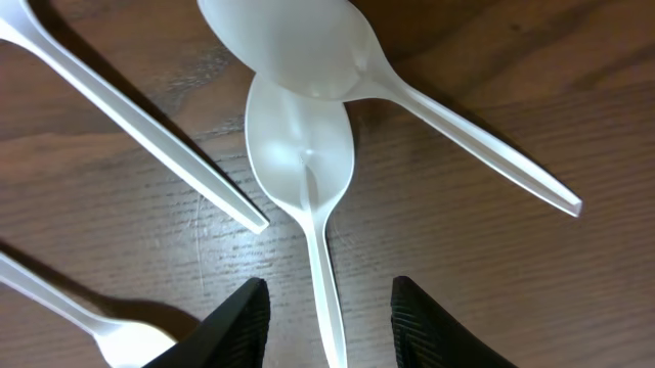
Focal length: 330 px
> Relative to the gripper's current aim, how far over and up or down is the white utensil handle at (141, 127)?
Left by 2.7 in, up by 1.5 in.
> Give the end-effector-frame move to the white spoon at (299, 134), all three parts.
Left by 0.4 in, up by 1.4 in, forward by 2.0 in.
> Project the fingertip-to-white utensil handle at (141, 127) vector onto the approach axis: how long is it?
1.8 in.
